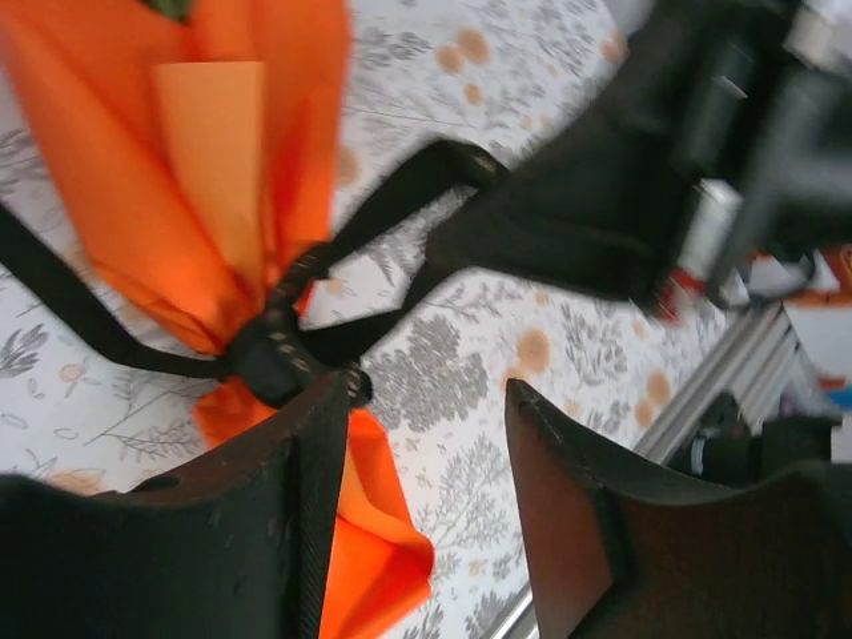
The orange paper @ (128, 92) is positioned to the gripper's left.
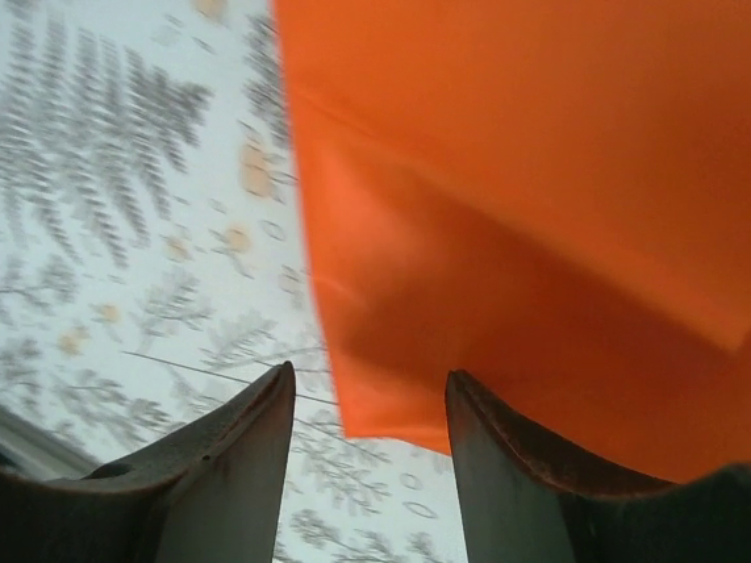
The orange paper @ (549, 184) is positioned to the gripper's right.
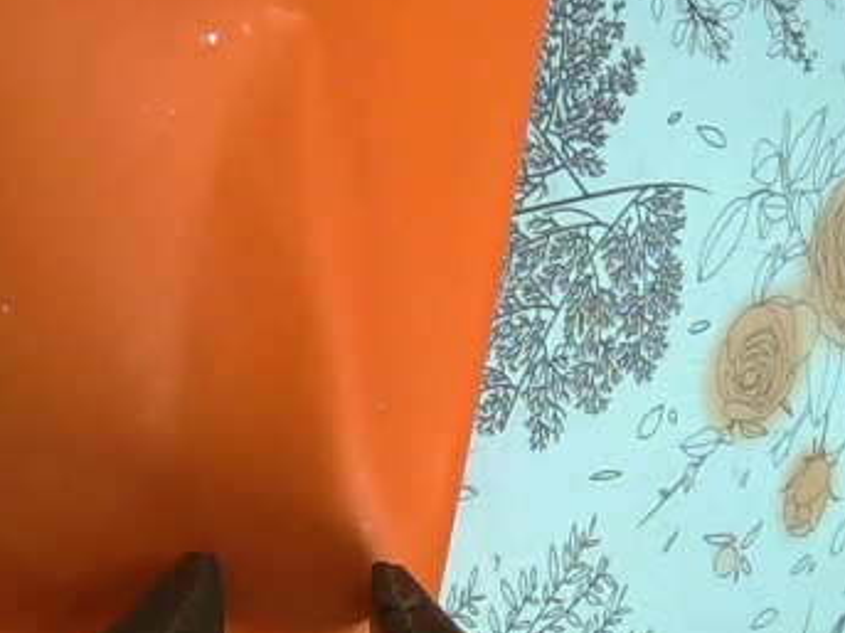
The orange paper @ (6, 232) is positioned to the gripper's left.
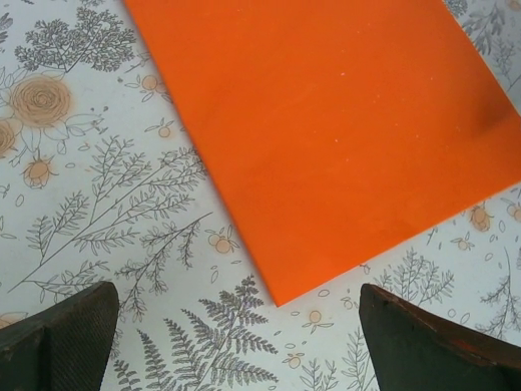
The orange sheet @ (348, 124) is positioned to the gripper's right.
